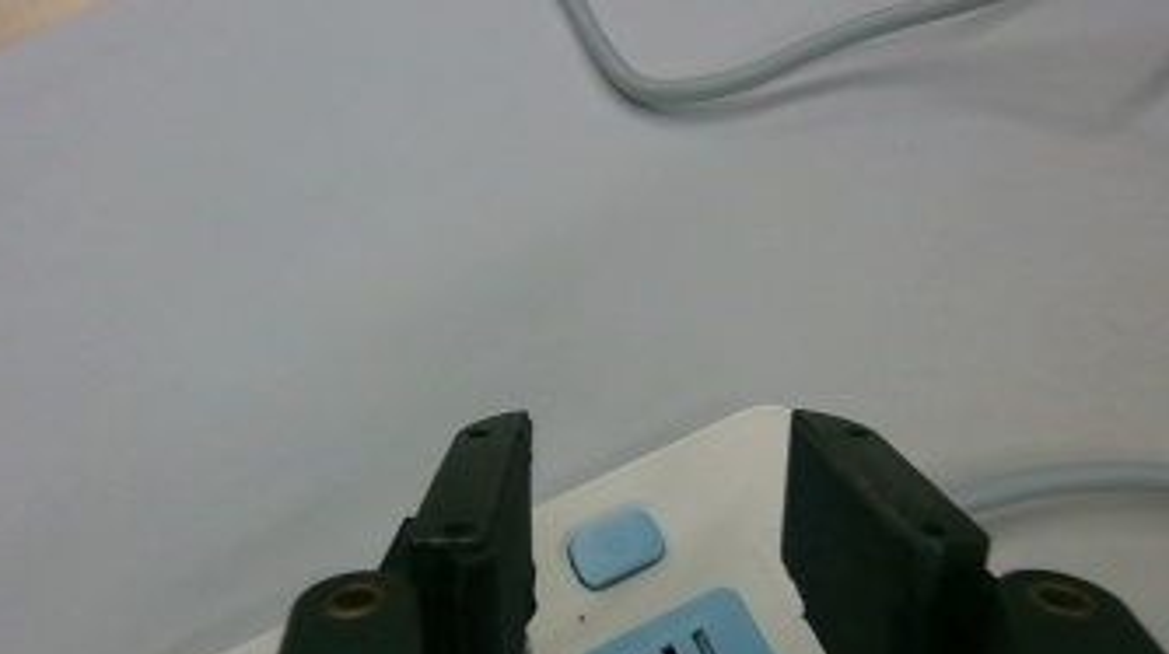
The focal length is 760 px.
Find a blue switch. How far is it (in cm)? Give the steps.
Position in the image: (617, 543)
Edge pixels: (571, 567), (656, 525)
Size in the image = √((656 − 571)² + (567 − 525)²) = 95 px
Real size ≈ 1.9 cm
Depth = focal length × real size / size in the image = 760 × 1.9 / 95 = 15.2 cm
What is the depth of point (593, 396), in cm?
20.0
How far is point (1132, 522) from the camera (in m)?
0.18
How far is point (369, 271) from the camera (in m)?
0.22
